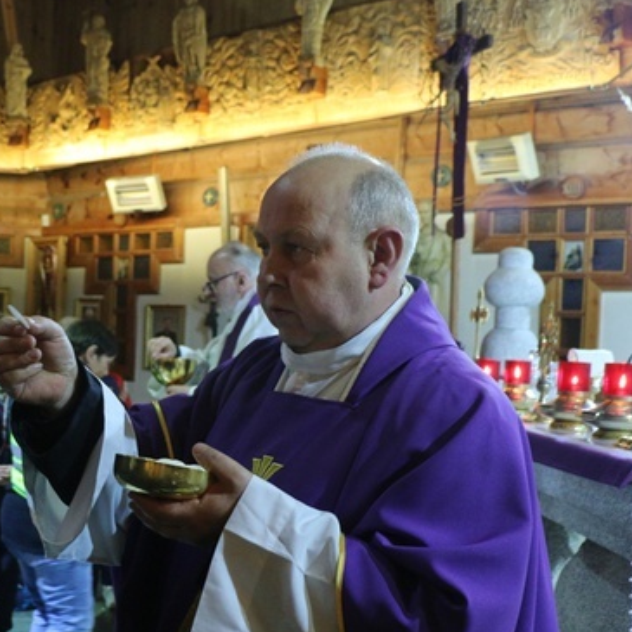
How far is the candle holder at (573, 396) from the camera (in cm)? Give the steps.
Edges: (575, 361), (566, 432)
Actual span ~ 24.6 cm
Span in pixels = sqrt((575 - 566)**2 + (432 - 361)**2) = 72 px
Focal length ~ 1010 px
Depth = focal length * actual span / span in pixels = 1010 * 24.6 / 72 = 345.1 cm
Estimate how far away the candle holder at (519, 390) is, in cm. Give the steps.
Edges: (515, 359), (526, 421)
Actual span ~ 25.9 cm
Span in pixels = sqrt((526 - 515)**2 + (421 - 359)**2) = 63 px
Depth = focal length * actual span / span in pixels = 1010 * 25.9 / 63 = 415.2 cm
